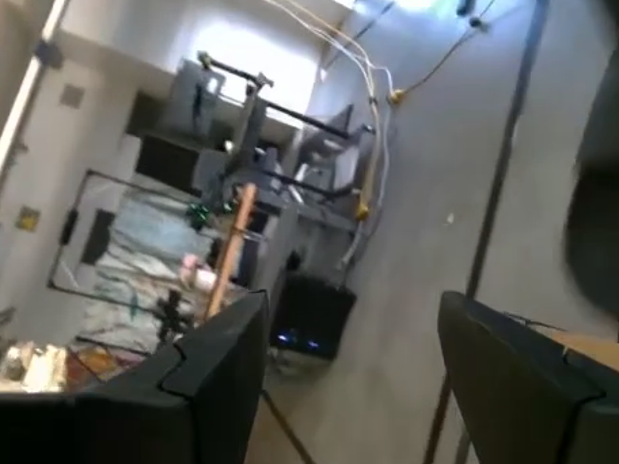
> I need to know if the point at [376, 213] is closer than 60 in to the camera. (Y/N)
N
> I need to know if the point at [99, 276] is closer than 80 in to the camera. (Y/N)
N
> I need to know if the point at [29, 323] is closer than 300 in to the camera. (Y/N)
Y
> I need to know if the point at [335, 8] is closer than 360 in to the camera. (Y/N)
Y
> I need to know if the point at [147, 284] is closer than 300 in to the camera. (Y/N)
Y
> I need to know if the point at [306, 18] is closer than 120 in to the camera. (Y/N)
N
